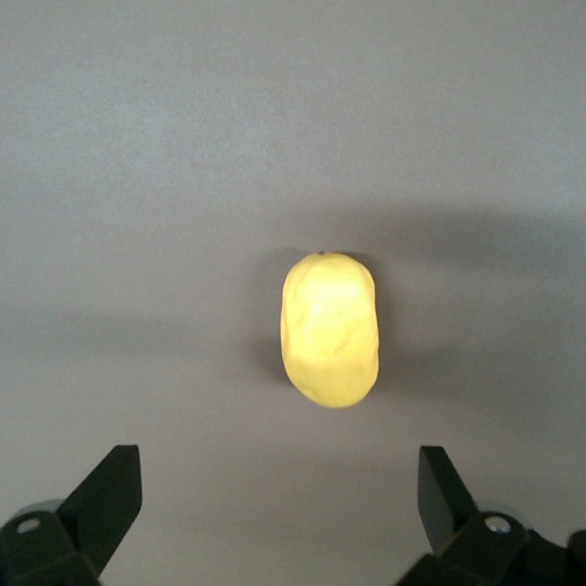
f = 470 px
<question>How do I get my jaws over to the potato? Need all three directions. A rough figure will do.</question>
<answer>right 2 cm / up 4 cm / forward 5 cm</answer>
